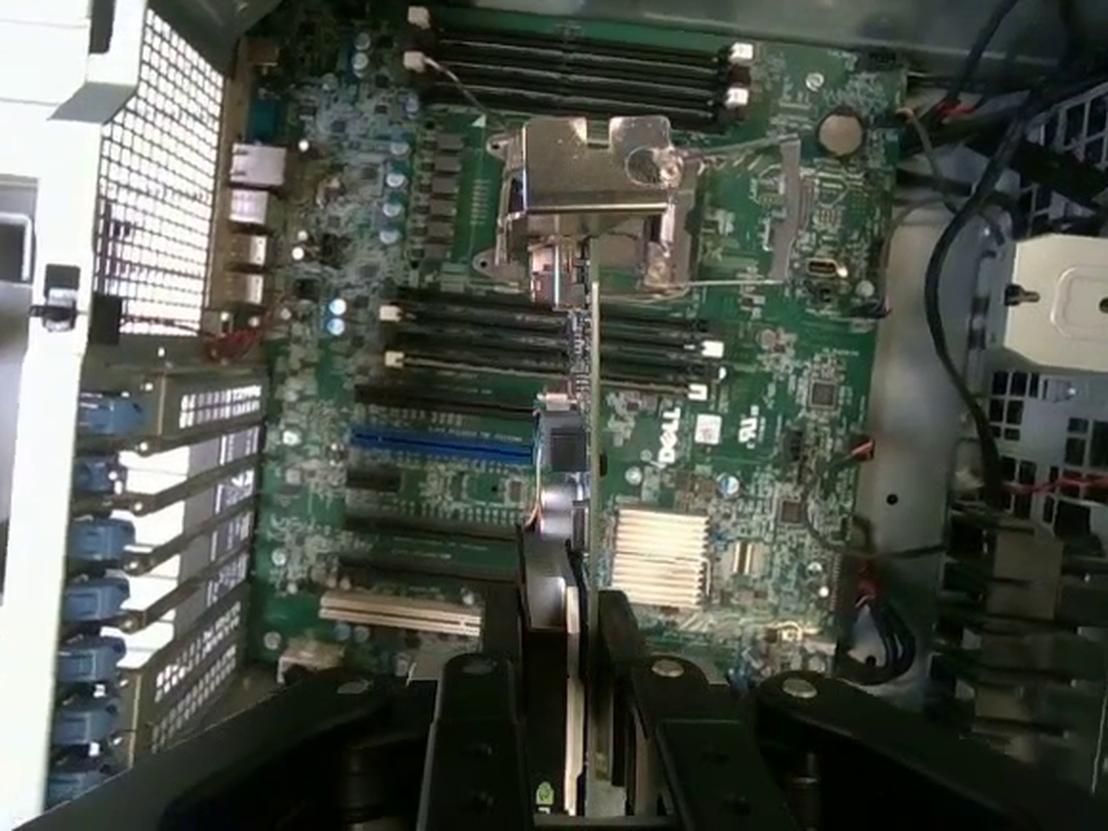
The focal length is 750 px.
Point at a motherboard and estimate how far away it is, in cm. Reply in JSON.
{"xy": [413, 354], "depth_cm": 34.8}
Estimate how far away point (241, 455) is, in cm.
33.4
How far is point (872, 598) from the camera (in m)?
0.354
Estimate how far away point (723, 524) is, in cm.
35.6
